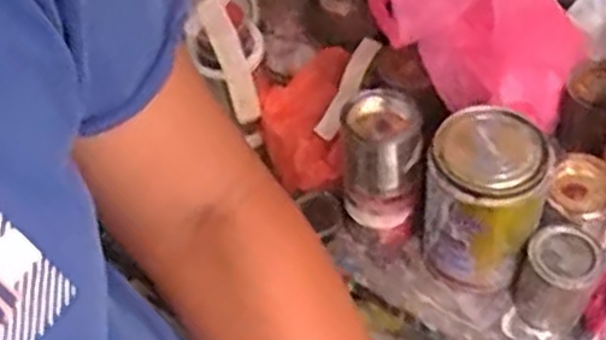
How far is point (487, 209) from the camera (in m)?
0.724
